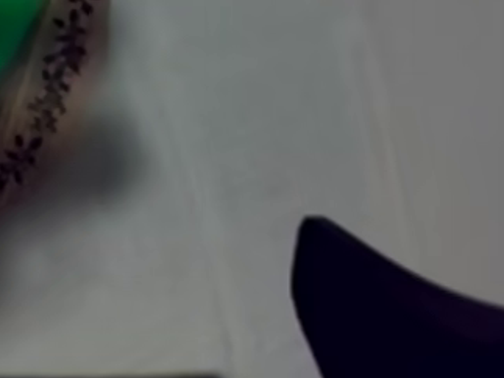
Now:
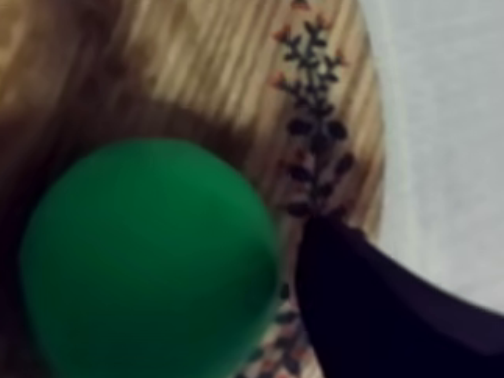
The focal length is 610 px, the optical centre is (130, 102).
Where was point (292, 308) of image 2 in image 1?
[65, 32]
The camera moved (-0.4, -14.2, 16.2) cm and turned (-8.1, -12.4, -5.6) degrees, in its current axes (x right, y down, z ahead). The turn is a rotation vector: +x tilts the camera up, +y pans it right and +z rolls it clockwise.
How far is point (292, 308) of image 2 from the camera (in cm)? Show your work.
In image 1: (65, 32)
Lens distortion: too large to triangulate
Estimated depth ~ 15.8 cm
